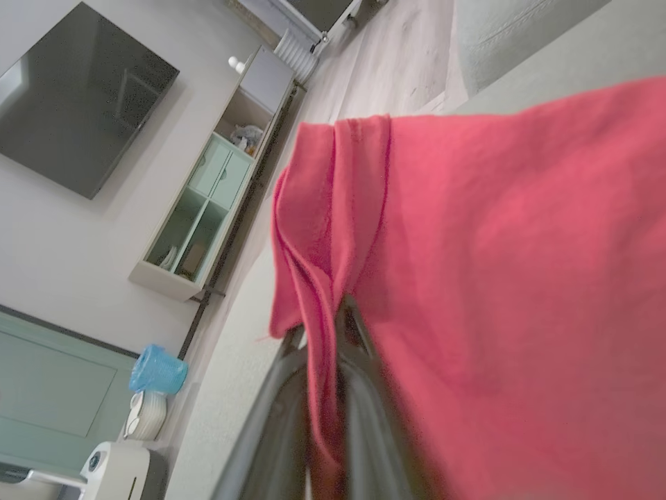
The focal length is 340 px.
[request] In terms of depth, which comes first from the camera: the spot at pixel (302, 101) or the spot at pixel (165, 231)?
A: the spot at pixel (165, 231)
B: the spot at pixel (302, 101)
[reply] A
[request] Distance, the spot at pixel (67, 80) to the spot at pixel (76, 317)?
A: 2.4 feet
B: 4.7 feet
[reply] B
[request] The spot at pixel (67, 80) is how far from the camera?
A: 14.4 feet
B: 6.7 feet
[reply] B
